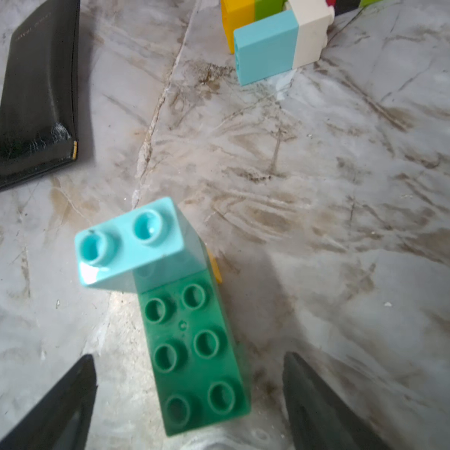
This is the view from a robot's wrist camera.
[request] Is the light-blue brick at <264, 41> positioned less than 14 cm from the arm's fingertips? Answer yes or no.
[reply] No
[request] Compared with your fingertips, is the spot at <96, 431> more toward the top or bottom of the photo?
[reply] Bottom
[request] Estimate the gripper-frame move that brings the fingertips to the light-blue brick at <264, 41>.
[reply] Right by 4.6 cm, up by 11.3 cm and forward by 13.0 cm
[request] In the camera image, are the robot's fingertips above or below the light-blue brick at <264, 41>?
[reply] Below
